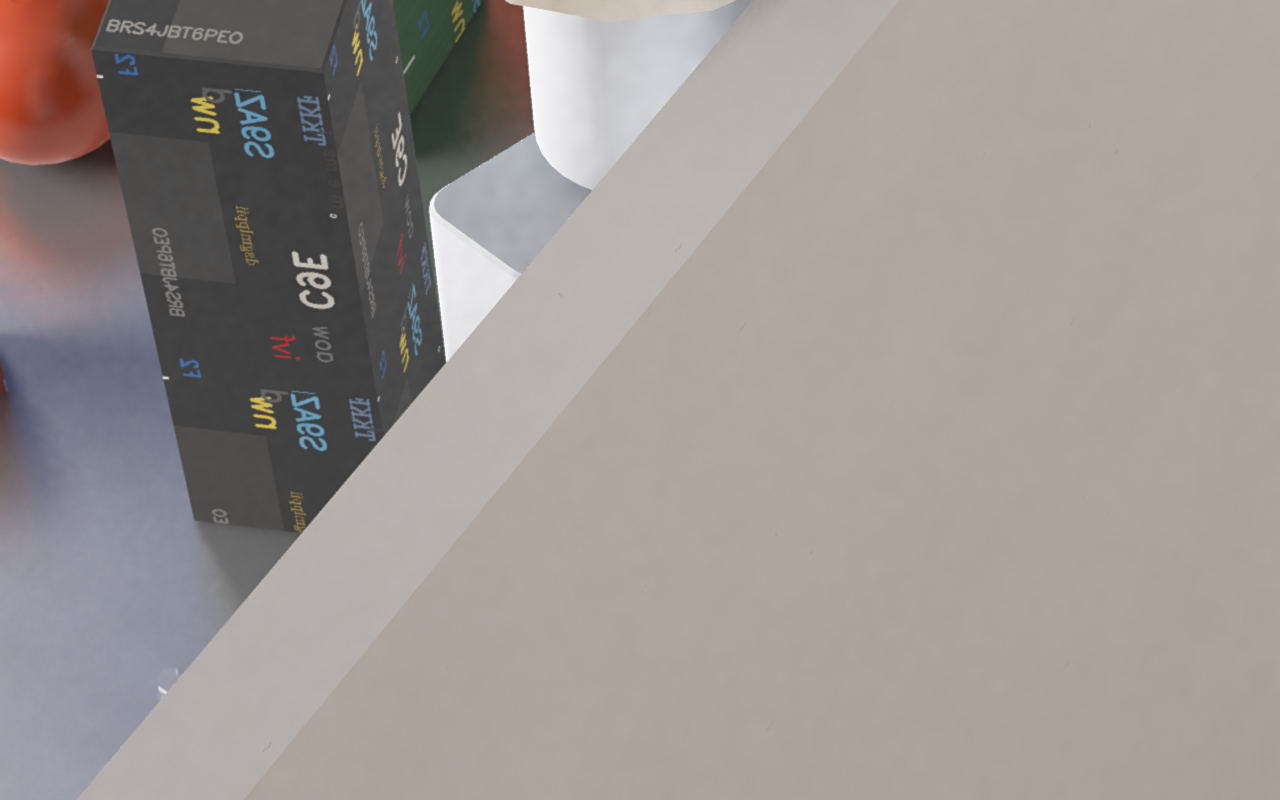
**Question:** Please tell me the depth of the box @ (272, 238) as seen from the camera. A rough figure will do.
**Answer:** 1.3 metres

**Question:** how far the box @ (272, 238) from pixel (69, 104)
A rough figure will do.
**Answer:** 0.2 metres

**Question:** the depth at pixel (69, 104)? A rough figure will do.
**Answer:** 1.5 metres

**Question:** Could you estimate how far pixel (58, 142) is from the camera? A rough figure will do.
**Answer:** 1.5 metres

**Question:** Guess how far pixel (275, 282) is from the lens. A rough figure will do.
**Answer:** 1.3 metres

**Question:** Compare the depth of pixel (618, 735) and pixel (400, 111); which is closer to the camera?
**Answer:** pixel (618, 735)

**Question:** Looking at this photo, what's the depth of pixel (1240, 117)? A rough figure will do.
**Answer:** 0.9 metres

